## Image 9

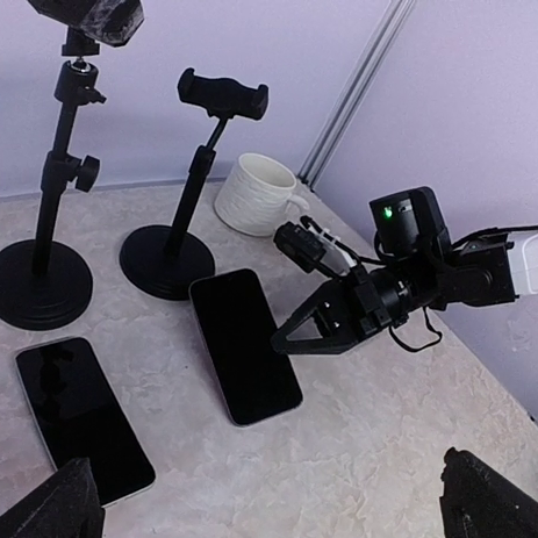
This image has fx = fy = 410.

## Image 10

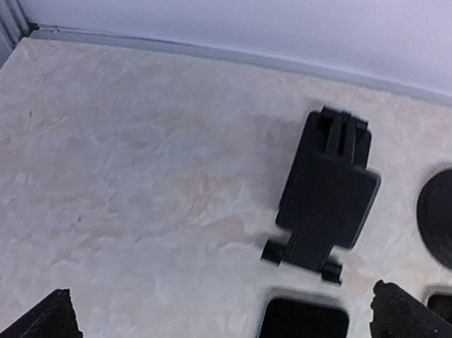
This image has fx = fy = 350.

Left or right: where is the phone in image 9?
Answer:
Left.
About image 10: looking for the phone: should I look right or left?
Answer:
Right.
